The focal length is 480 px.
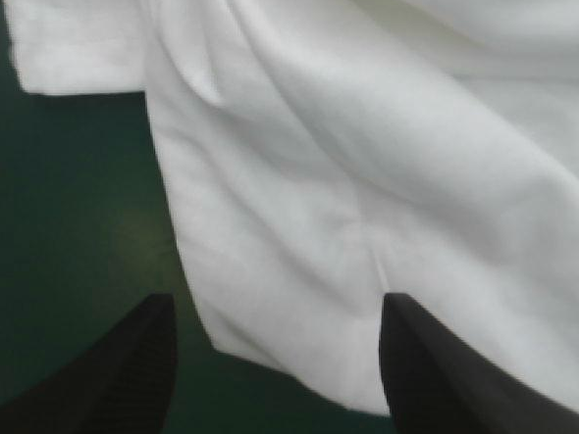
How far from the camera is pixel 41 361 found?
19.4 cm

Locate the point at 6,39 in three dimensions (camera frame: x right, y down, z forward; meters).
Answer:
(-0.095, -0.060, 0.160)

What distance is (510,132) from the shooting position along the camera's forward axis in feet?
0.518

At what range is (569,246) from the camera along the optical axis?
0.167 meters

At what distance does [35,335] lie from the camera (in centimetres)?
19.1

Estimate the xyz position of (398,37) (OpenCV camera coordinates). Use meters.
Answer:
(0.035, -0.057, 0.155)

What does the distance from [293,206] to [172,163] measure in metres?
0.045

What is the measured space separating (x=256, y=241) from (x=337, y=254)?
0.029 metres

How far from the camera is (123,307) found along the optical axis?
0.617 ft

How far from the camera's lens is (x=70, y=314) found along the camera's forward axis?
0.618 feet

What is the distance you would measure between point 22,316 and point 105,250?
0.145 feet

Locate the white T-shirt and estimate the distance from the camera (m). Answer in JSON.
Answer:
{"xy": [360, 205], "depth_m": 0.175}

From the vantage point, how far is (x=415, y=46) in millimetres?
156

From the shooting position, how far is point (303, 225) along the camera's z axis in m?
0.173

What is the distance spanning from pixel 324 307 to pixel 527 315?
7.2cm
